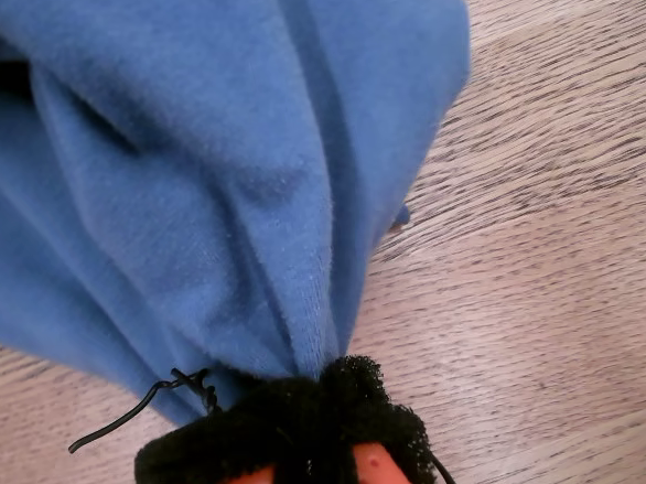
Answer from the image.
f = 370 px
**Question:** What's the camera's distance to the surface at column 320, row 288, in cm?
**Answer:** Estimated at 10.6 cm.

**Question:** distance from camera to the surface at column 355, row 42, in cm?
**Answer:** It's about 13.8 cm away.

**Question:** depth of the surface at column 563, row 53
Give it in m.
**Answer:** 0.162 m.

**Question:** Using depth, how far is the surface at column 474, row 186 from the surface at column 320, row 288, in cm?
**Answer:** Just about 8.2 cm.

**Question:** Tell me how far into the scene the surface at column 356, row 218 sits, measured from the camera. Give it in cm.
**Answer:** Around 12.7 cm.

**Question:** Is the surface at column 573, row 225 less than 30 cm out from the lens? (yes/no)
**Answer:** yes

